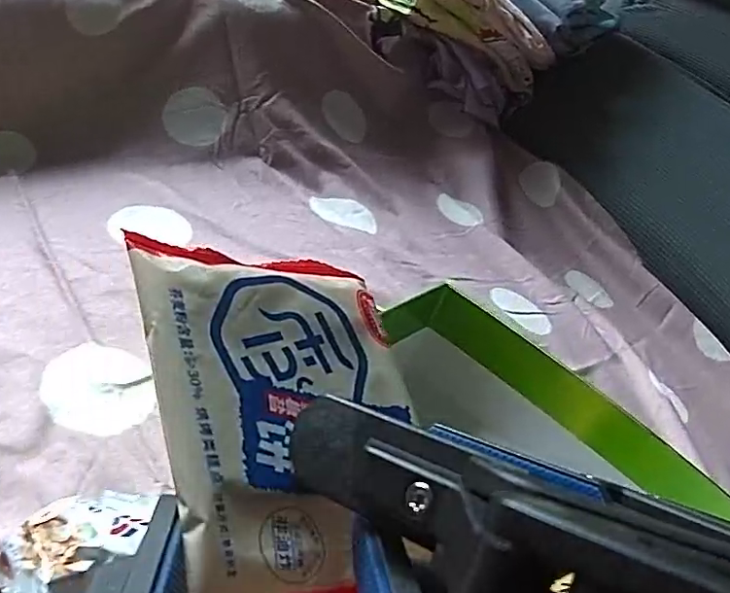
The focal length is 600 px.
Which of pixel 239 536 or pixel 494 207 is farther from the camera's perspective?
pixel 494 207

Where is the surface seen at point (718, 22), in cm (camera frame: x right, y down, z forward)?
(62.0, -48.2, 81.8)

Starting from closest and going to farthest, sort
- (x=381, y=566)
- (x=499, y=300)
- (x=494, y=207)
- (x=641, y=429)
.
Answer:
1. (x=381, y=566)
2. (x=641, y=429)
3. (x=499, y=300)
4. (x=494, y=207)

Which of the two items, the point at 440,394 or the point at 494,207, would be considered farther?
the point at 494,207

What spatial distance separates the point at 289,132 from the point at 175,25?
0.174 metres

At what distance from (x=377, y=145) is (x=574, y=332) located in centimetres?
32.4

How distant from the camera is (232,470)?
109mm

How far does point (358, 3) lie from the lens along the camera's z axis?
718 millimetres

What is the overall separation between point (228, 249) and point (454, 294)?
185 mm

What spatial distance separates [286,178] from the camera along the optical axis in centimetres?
59.3

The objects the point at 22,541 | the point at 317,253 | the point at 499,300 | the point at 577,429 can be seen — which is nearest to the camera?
the point at 22,541

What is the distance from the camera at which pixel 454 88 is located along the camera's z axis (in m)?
0.790

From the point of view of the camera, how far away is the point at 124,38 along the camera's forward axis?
1.778ft

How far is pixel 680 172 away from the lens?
748 mm

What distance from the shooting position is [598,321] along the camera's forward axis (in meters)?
0.607

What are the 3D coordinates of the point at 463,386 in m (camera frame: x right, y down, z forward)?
(0.066, 0.059, 0.393)

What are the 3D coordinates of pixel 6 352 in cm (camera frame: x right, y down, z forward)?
(-20.7, 2.9, 30.1)

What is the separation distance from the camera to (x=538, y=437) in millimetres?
361

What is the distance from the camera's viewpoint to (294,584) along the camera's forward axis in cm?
10.7

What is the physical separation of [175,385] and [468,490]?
2.56 inches

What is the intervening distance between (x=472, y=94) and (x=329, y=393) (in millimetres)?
732

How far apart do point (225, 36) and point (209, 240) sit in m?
0.280

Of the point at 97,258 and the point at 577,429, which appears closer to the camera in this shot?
the point at 577,429
